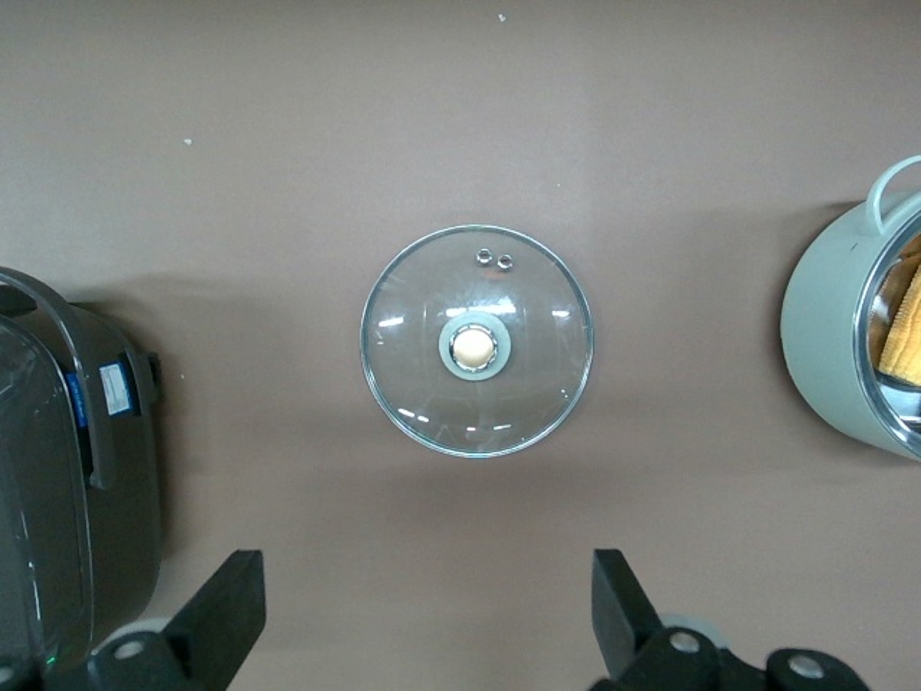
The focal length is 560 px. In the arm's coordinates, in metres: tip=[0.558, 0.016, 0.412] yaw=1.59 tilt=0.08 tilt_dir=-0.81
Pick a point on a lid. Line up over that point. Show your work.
Lid: at (477, 341)
Going straight down, the gripper lands at: (476, 363)
Error right in the picture ≈ 0.001 m
Error up in the picture ≈ 0.021 m
Picture right, in the arm's axes = (cos(yaw), sin(yaw)) = (cos(1.59), sin(1.59)) = (-0.019, 1.000)
Picture up, in the arm's axes = (-sin(yaw), cos(yaw)) = (-1.000, -0.019)
Move = error right × picture right + error up × picture up = 0.001 × (-0.019, 1.000) + 0.021 × (-1.000, -0.019) = (-0.021, 0.001) m
Target = tip + move = (0.558, 0.016) + (-0.021, 0.001) = (0.537, 0.017) m
Length of the move = √((-0.021)² + 0.001²) = 0.021 m
Lined up before moving (within 0.02 m)? 0.021 ≥ 0.02, so no
